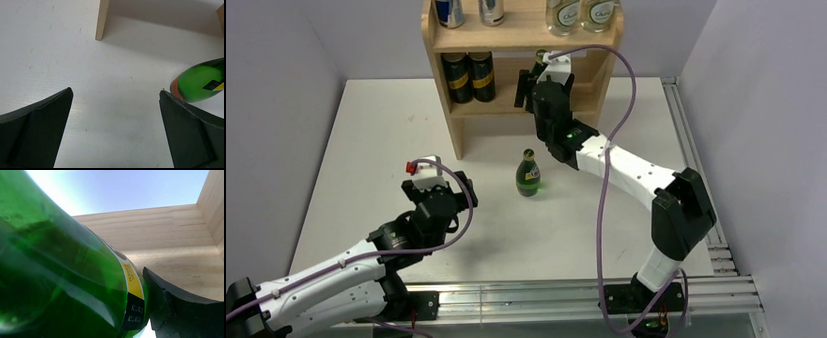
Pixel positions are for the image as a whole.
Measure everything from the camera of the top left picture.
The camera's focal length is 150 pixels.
what's the forward distance to the green bottle near column 208, row 79 from the fingertips along the approach axis
Report lengths in cm. -> 7.3 centimetres ahead.
If I wanted my jaws lined up with the green bottle near column 208, row 79, how far would I slide sideways, in cm? -> My estimate is 14.8 centimetres to the right.
